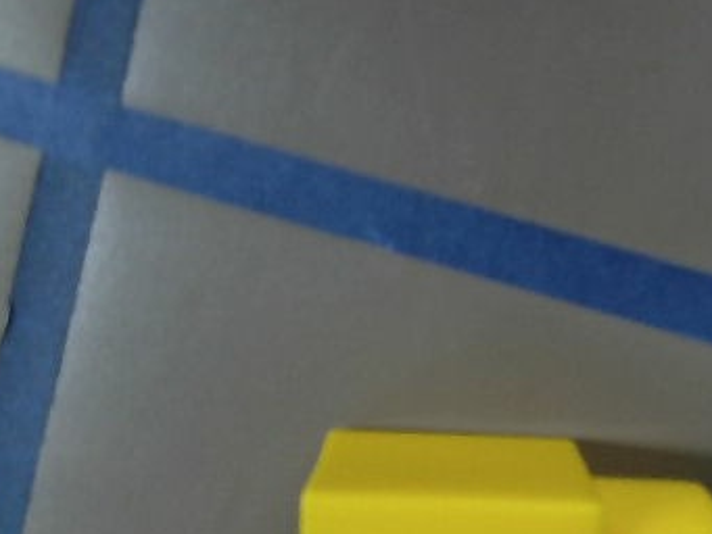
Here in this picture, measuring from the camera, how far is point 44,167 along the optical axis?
6.10 inches

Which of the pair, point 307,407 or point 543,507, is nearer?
point 543,507

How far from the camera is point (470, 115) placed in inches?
5.72

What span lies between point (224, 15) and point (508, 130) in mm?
46

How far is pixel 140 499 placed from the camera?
15.7cm

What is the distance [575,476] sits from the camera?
131mm

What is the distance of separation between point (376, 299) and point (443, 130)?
1.08 inches

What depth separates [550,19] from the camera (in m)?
0.143

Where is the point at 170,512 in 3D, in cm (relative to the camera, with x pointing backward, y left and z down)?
(-15.6, 3.0, 3.9)

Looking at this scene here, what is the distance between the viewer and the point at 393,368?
0.149 m

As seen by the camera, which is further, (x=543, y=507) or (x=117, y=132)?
(x=117, y=132)

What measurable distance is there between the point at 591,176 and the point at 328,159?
4.0cm

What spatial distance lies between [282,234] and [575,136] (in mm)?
46

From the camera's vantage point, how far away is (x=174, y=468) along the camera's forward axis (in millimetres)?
155

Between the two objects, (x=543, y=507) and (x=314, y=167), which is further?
(x=314, y=167)

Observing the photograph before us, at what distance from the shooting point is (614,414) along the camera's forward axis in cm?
14.5

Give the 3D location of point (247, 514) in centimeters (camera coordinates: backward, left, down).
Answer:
(-15.4, 1.7, 3.9)

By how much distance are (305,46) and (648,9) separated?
0.166ft

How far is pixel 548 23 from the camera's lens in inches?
5.62

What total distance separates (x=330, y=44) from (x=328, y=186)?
2.1cm

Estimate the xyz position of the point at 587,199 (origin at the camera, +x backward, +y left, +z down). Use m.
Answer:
(-0.144, -0.035, -0.010)
